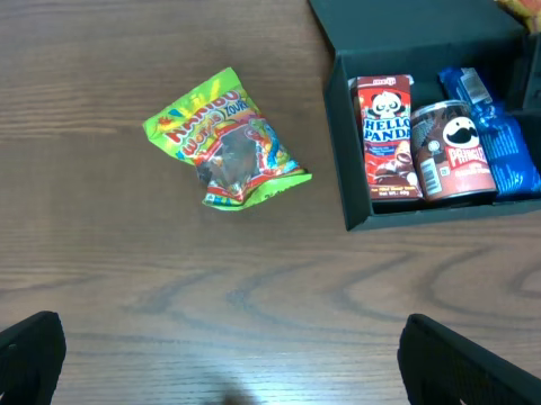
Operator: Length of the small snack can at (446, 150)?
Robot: 108 mm.
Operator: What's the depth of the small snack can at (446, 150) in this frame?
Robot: 372 mm.
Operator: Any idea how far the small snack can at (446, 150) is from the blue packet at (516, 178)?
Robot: 70 mm.
